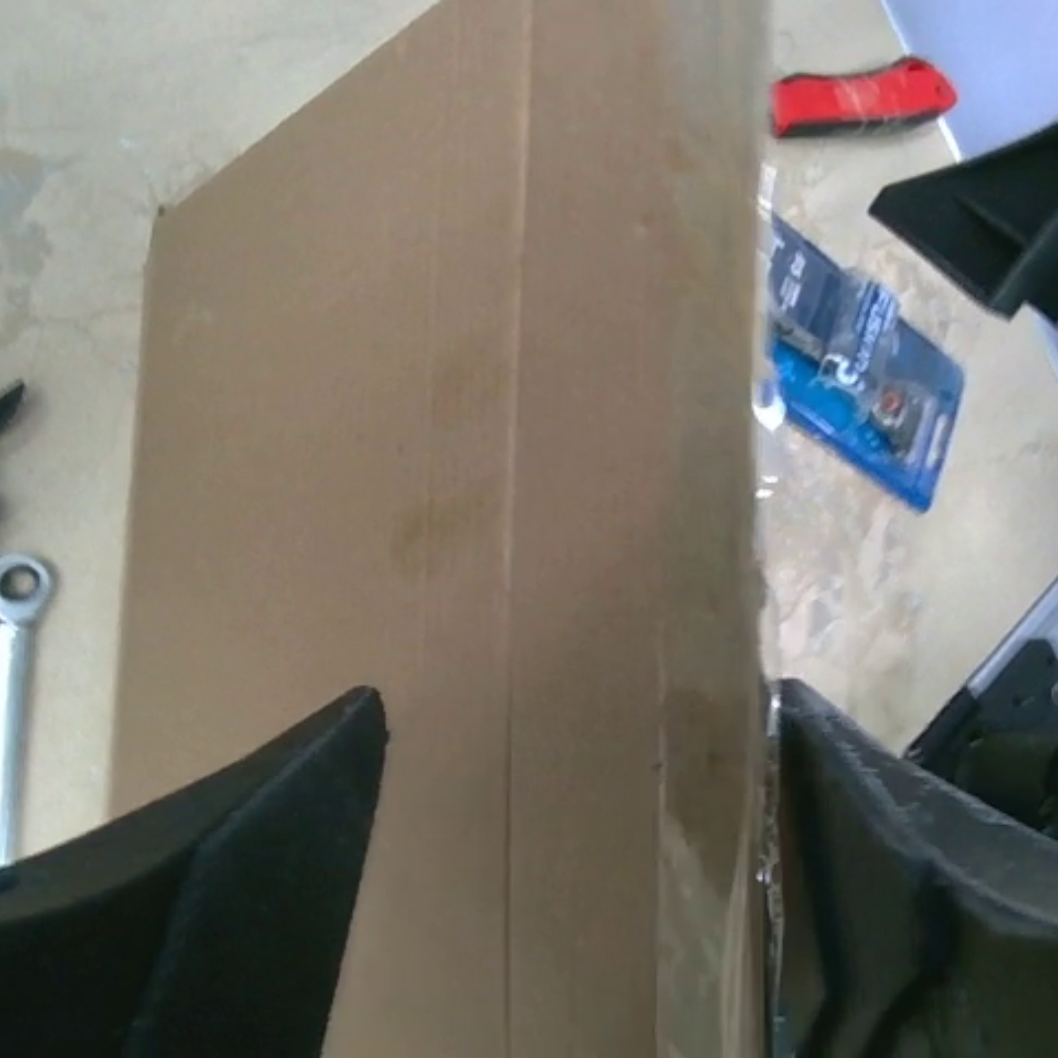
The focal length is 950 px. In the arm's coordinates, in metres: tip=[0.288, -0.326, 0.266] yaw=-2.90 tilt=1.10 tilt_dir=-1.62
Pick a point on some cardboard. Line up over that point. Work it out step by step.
Cardboard: pixel (441, 501)
Where the gripper would land: (578, 692)
Gap right in the picture ≈ -0.009 m
Gap up in the picture ≈ 0.037 m
Picture right, in the arm's axes = (cos(yaw), sin(yaw)) = (cos(-2.90), sin(-2.90)) = (-0.971, -0.239)
Picture up, in the arm's axes = (-sin(yaw), cos(yaw)) = (0.239, -0.971)
Move = gap right × picture right + gap up × picture up = -0.009 × (-0.971, -0.239) + 0.037 × (0.239, -0.971) = (0.018, -0.034) m
New position = tip + move = (0.288, -0.326) + (0.018, -0.034) = (0.306, -0.360) m
Length of the move = √(0.018² + (-0.034)²) = 0.038 m
Lined up already (within 0.02 m)? 0.038 ≥ 0.02, so no
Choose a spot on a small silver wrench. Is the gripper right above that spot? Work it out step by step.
Small silver wrench: pixel (20, 583)
Where the gripper would land: (578, 692)
Gap right in the picture ≈ -0.090 m
Gap up in the picture ≈ 0.040 m
Picture right, in the arm's axes = (cos(yaw), sin(yaw)) = (cos(-2.90), sin(-2.90)) = (-0.971, -0.239)
Picture up, in the arm's axes = (-sin(yaw), cos(yaw)) = (0.239, -0.971)
Move = gap right × picture right + gap up × picture up = -0.090 × (-0.971, -0.239) + 0.040 × (0.239, -0.971) = (0.097, -0.017) m
New position = tip + move = (0.288, -0.326) + (0.097, -0.017) = (0.385, -0.343) m
Length of the move = √(0.097² + (-0.017)²) = 0.098 m
Lined up (within 0.02 m)? 0.098 ≥ 0.02, so no
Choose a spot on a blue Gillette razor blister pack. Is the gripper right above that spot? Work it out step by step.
Blue Gillette razor blister pack: pixel (871, 384)
Where the gripper would land: (578, 692)
Gap right in the picture ≈ 0.300 m
Gap up in the picture ≈ 0.177 m
Picture right, in the arm's axes = (cos(yaw), sin(yaw)) = (cos(-2.90), sin(-2.90)) = (-0.971, -0.239)
Picture up, in the arm's axes = (-sin(yaw), cos(yaw)) = (0.239, -0.971)
Move = gap right × picture right + gap up × picture up = 0.300 × (-0.971, -0.239) + 0.177 × (0.239, -0.971) = (-0.249, -0.244) m
New position = tip + move = (0.288, -0.326) + (-0.249, -0.244) = (0.039, -0.570) m
Length of the move = √((-0.249)² + (-0.244)²) = 0.349 m
Lined up (within 0.02 m)? 0.349 ≥ 0.02, so no
